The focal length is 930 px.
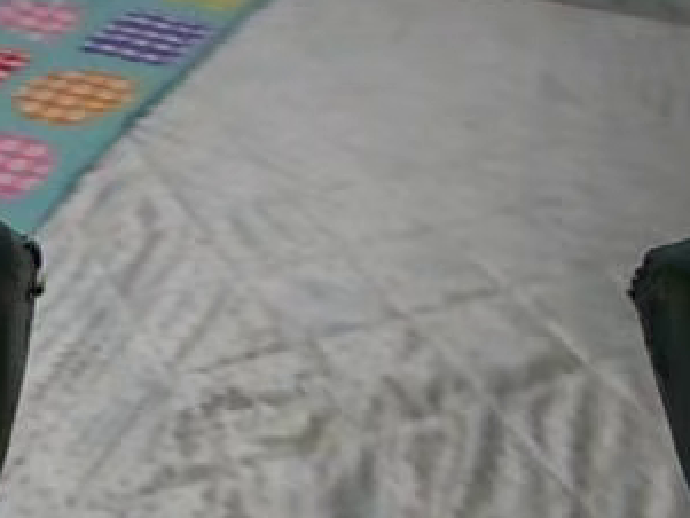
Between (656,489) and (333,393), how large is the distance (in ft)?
0.678

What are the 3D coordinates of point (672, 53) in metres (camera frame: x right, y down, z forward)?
(0.396, -0.249, 1.152)

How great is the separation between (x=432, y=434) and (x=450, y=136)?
41.1 centimetres

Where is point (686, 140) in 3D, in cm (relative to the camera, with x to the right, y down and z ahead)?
(34.5, -12.0, 96.8)

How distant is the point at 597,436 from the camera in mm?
617

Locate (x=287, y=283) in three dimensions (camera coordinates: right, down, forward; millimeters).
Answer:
(-45, 19, 721)

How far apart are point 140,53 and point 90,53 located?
0.057 metres

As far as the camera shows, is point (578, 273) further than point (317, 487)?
Yes

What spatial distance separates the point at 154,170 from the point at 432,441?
1.258 feet

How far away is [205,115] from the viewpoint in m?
0.930

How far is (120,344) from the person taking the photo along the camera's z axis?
644mm

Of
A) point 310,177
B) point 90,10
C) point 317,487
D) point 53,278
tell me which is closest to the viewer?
point 317,487

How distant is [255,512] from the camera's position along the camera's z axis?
0.540 m

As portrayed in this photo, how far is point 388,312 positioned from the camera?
2.295 feet

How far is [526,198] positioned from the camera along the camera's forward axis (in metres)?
0.852

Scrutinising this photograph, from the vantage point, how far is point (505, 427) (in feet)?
2.022

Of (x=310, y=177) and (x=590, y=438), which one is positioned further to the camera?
(x=310, y=177)

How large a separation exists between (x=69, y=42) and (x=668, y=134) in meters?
0.660

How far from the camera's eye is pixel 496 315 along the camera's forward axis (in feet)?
2.334

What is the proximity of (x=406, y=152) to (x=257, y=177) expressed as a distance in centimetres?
15.2

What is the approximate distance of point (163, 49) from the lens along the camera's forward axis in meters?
1.049

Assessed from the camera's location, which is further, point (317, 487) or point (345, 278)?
point (345, 278)

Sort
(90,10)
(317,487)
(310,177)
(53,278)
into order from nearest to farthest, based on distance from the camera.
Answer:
(317,487), (53,278), (310,177), (90,10)
